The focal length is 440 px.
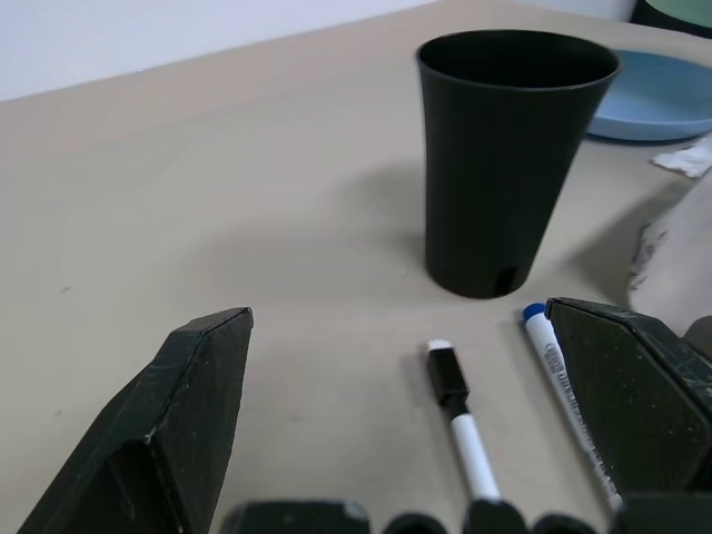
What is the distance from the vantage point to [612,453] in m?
0.079

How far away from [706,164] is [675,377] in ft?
1.115

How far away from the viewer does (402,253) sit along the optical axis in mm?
242

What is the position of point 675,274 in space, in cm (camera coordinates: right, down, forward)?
(14.0, 0.2, 18.8)

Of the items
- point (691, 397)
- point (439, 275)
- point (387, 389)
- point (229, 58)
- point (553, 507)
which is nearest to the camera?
point (691, 397)

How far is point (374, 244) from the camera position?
0.248 metres

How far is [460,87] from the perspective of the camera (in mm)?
155

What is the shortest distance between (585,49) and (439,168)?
0.074 m

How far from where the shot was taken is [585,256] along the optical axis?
0.769ft

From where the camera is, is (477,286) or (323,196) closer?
(477,286)

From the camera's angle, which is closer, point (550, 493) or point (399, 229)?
point (550, 493)

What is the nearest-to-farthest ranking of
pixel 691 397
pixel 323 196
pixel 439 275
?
pixel 691 397
pixel 439 275
pixel 323 196

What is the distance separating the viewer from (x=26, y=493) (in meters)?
0.148

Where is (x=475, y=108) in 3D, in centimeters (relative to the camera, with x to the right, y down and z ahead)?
(4.3, -5.8, 15.6)

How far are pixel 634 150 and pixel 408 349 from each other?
0.877 feet

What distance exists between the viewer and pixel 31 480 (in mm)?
152

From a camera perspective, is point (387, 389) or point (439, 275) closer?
point (387, 389)

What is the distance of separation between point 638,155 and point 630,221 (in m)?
0.100

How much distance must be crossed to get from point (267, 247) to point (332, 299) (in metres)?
0.056

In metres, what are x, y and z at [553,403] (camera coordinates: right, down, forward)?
(0.077, 0.052, 0.170)

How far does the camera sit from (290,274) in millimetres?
231

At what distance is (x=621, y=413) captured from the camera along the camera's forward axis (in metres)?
0.076

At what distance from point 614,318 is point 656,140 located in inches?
13.45
